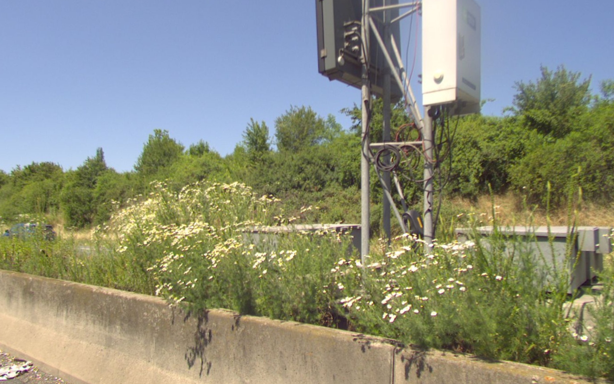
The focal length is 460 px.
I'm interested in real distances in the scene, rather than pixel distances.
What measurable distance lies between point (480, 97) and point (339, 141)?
29593mm

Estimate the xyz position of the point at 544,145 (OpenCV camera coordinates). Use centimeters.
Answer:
(1167, -220, 2413)

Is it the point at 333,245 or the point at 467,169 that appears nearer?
the point at 333,245

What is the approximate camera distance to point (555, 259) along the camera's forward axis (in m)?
2.33

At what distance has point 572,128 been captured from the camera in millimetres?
26002

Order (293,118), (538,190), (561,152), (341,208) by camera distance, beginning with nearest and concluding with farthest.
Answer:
1. (538,190)
2. (561,152)
3. (341,208)
4. (293,118)

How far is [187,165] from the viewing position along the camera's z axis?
4309 cm

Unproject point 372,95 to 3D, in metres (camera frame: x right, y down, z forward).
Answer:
(0.48, -0.70, 3.52)

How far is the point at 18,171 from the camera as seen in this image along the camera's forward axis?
6903cm

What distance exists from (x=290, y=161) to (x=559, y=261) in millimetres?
34616

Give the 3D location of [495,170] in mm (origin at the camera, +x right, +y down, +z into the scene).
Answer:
(10665, -1177, 27545)

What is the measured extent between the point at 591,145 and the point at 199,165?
3048 centimetres

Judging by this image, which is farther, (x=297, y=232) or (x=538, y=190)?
(x=297, y=232)

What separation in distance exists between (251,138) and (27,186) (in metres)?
42.0

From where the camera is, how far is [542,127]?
26.0 metres

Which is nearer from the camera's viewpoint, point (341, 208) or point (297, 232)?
point (297, 232)

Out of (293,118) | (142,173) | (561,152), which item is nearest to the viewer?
(561,152)

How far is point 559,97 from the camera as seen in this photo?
27.2 meters

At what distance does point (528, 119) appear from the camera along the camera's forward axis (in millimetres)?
26276

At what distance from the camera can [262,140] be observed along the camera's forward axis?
40.1m

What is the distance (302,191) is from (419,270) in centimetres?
2796

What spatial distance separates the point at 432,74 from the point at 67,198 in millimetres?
52491

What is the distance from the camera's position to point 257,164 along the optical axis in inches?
1557
